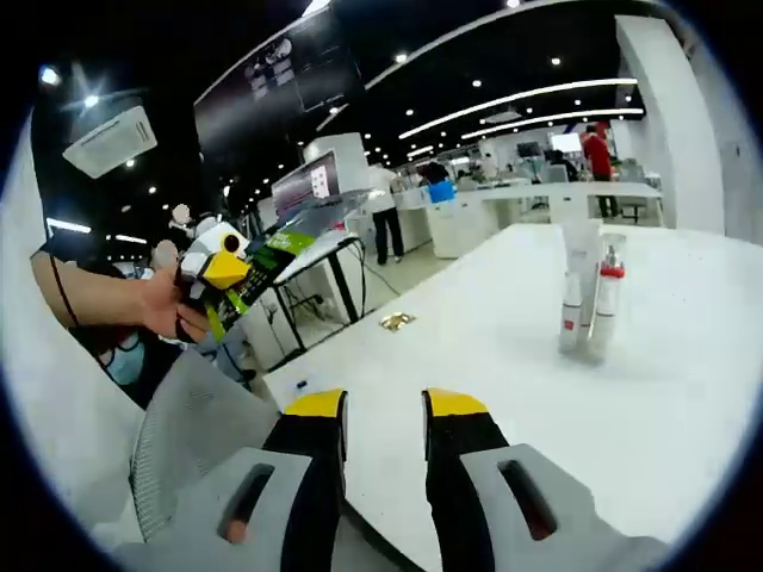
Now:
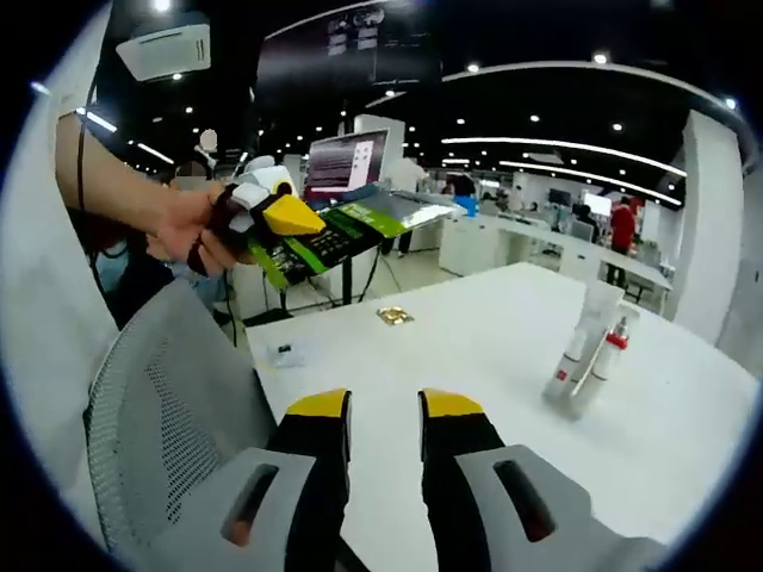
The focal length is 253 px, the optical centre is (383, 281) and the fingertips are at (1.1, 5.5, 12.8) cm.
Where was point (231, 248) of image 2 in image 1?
[203, 313]
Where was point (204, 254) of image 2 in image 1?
[186, 325]
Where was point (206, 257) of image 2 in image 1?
[189, 328]
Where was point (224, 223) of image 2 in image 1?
[187, 294]
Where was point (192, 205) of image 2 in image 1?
[161, 287]
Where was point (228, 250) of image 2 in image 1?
[203, 316]
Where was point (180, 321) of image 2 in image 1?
[197, 388]
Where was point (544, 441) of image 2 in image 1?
[570, 394]
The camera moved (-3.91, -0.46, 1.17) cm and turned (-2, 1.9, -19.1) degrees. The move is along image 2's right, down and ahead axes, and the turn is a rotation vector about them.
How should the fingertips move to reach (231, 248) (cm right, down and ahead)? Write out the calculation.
In image 1: (203, 313)
Lens distortion: too large to triangulate
Depth ~ 22.6 cm
Right of the camera ~ -15.7 cm
Down from the camera ~ -3.5 cm
Offset = (right, down, depth) - fingertips = (-15.7, -3.5, 22.6) - (1.1, 5.5, 12.8) = (-16.8, -9.0, 9.8) cm
If I closed now, would that point be between the fingertips? no
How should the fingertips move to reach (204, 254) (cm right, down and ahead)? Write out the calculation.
In image 1: (186, 325)
Lens distortion: too large to triangulate
Depth ~ 21.5 cm
Right of the camera ~ -18.8 cm
Down from the camera ~ -2.9 cm
Offset = (right, down, depth) - fingertips = (-18.8, -2.9, 21.5) - (1.1, 5.5, 12.8) = (-19.9, -8.4, 8.7) cm
If I closed now, would that point be between the fingertips? no
